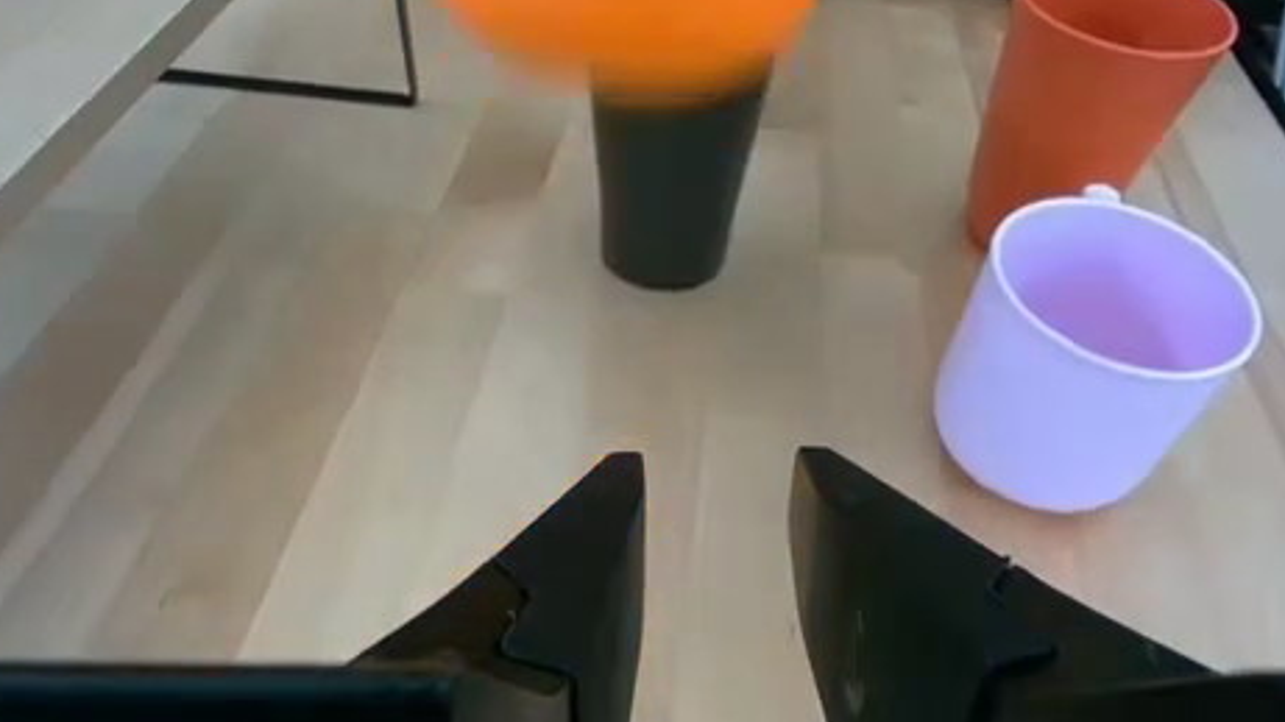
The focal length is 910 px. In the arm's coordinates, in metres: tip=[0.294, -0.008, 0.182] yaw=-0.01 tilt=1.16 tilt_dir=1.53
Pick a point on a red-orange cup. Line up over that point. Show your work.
Red-orange cup: pixel (1158, 26)
Spot straight below the gripper: below the image
Error right in the image ~ 0.221 m
Error up in the image ~ 0.311 m
Image right, in the arm's axes = (cos(yaw), sin(yaw)) = (cos(-0.01), sin(-0.01)) = (1.000, -0.010)
Image up, in the arm's axes = (-sin(yaw), cos(yaw)) = (0.010, 1.000)
Move = error right * image right + error up * image up = 0.221 * (1.000, -0.010) + 0.311 * (0.010, 1.000) = (0.224, 0.309) m
Target = tip + move = (0.294, -0.008) + (0.224, 0.309) = (0.518, 0.301) m
Distance to move = sqrt(0.224**2 + 0.309**2) = 0.382 m
Already lined up (within 0.02 m)? 0.382 >= 0.02, so no
